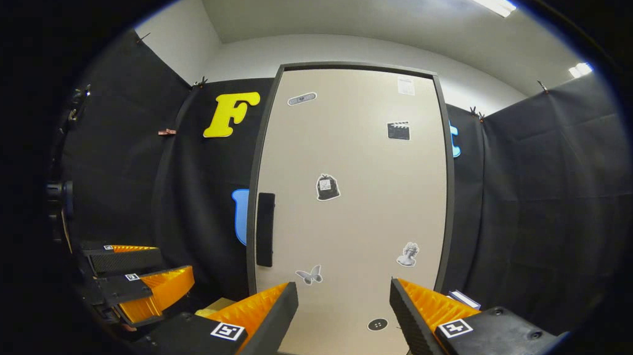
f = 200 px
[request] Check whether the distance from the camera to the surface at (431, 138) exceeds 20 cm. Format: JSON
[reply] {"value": true}
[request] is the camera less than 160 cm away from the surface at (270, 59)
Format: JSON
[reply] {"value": true}
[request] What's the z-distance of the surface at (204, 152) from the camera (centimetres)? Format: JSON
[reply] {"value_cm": 86.3}
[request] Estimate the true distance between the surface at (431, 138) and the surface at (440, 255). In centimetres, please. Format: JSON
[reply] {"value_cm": 22.8}
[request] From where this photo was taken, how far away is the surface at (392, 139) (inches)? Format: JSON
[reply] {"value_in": 12.1}
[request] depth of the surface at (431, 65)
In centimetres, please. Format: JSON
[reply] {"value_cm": 103.6}
